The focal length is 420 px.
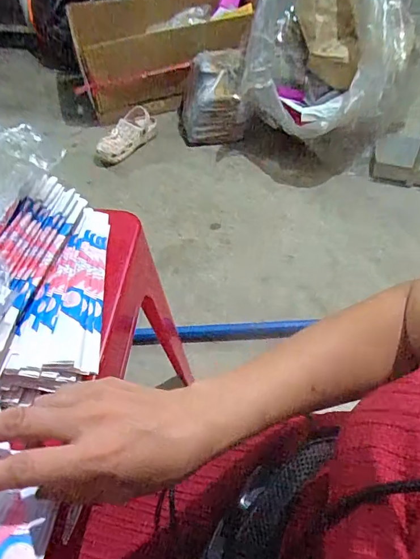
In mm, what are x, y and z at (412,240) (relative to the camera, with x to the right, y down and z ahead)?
(586, -108, 1275)

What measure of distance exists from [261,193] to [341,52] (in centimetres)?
43.0

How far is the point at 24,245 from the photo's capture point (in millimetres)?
374

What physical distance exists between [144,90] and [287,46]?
1.683 ft

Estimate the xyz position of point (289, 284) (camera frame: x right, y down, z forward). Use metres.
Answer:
(0.202, 0.016, 1.089)

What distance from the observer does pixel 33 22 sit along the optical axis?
1.97 m

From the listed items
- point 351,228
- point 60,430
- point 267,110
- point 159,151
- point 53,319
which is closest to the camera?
point 60,430

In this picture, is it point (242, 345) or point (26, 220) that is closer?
point (26, 220)

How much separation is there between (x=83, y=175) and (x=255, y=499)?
1.27 metres

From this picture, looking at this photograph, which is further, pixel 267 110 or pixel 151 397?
pixel 267 110

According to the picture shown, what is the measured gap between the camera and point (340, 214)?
125.2 cm

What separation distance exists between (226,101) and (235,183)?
248 mm

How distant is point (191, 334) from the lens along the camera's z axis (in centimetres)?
96.2

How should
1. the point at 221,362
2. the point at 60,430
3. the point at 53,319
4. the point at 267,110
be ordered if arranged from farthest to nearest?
the point at 267,110 → the point at 221,362 → the point at 53,319 → the point at 60,430

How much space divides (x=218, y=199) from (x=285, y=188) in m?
0.21

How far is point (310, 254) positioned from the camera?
3.789ft

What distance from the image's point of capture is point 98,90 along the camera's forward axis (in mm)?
1510

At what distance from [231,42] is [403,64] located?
52.0cm

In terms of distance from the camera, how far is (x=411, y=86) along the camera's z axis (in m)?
1.34

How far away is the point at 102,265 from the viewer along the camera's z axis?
431 mm

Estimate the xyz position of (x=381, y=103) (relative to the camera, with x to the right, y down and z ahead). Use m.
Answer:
(0.472, -0.480, 1.256)

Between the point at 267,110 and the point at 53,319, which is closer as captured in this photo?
the point at 53,319

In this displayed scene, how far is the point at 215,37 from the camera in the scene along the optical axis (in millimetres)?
1439
